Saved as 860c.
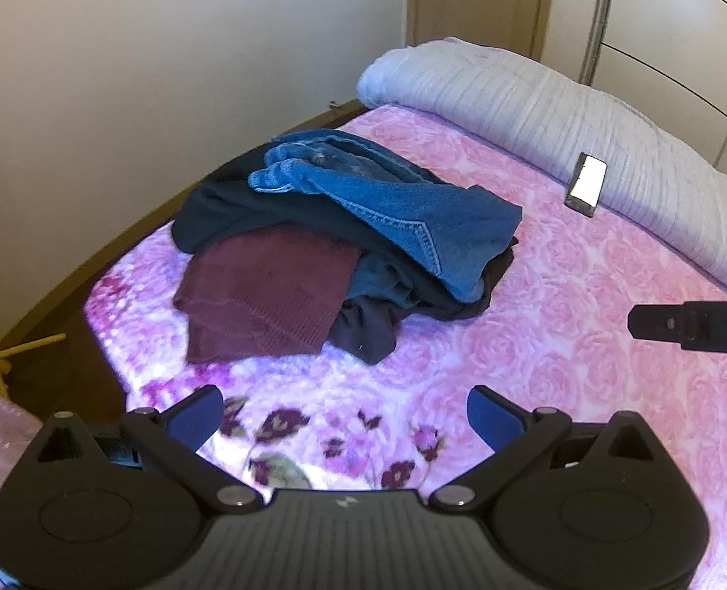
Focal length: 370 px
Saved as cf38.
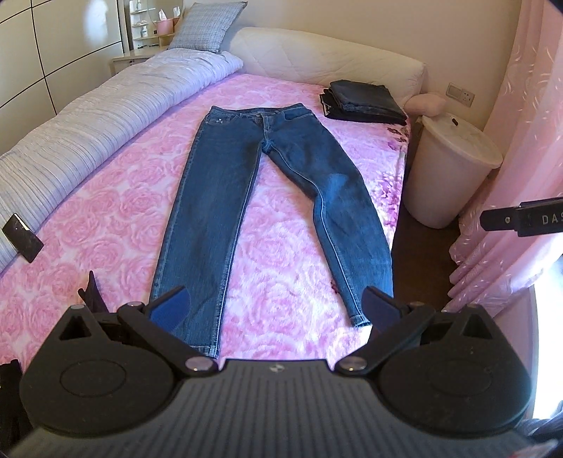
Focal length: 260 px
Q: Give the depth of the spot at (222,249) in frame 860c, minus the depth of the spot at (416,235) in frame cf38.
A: -877 millimeters
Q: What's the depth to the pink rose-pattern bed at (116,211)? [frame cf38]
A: about 646 millimeters
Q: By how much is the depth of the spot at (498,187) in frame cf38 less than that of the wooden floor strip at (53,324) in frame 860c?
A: 369 millimeters
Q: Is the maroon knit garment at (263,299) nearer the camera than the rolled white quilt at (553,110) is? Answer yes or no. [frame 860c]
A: yes
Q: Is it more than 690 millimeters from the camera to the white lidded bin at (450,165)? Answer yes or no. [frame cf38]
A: yes
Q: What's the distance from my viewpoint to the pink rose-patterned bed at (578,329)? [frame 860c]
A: about 553 millimeters
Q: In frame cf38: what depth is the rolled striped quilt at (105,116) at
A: about 778 millimeters
